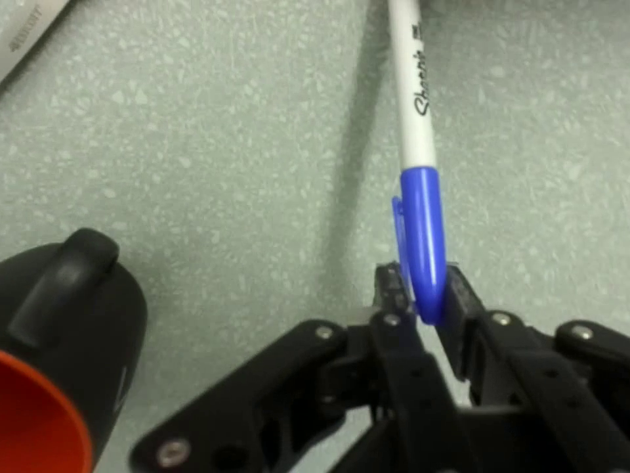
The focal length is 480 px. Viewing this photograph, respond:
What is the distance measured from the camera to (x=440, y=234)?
159mm

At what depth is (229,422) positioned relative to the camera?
91mm

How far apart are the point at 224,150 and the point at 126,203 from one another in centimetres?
5.5

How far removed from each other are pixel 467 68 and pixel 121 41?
0.469ft

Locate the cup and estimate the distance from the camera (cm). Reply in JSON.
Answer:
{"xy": [103, 309], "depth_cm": 20.4}

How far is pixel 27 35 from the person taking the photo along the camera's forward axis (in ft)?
0.647

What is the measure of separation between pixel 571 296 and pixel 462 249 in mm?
66

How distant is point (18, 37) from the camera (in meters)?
0.198

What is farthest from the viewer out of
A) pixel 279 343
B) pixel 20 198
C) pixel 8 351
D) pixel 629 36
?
pixel 20 198

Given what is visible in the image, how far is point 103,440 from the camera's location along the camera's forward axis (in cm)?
18.2

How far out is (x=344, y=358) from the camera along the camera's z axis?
12.0 cm

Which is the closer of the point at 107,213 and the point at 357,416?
the point at 107,213

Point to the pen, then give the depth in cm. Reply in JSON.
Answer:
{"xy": [417, 138], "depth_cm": 16.1}

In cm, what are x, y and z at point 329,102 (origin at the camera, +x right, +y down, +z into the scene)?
(0.6, -5.8, 20.7)

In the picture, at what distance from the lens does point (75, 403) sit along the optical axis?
0.537 ft

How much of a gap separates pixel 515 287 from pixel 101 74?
0.218 m

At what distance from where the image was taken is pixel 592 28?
0.192 m

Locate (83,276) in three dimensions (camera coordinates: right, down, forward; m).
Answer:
(-0.083, 0.014, 0.176)

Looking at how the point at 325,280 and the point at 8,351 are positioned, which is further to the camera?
the point at 325,280
